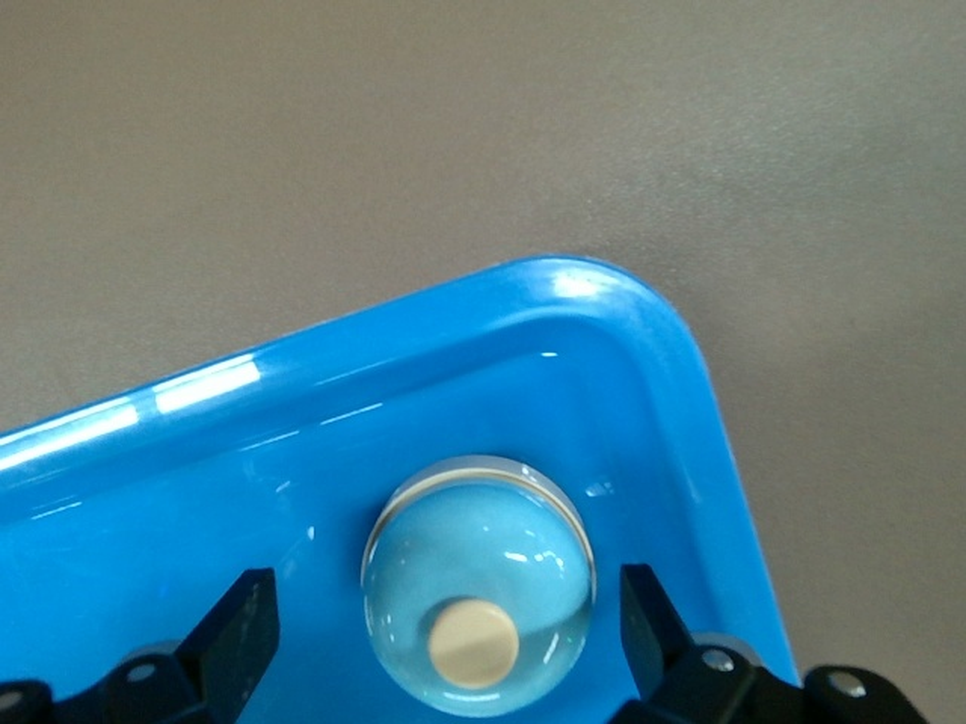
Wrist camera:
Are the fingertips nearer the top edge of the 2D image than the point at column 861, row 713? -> Yes.
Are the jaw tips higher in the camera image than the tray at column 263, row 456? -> No.
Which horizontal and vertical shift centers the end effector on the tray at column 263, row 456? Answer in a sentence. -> Move the gripper 2.1 in to the left and 1.3 in up.
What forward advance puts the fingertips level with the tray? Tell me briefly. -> 0.3 in.
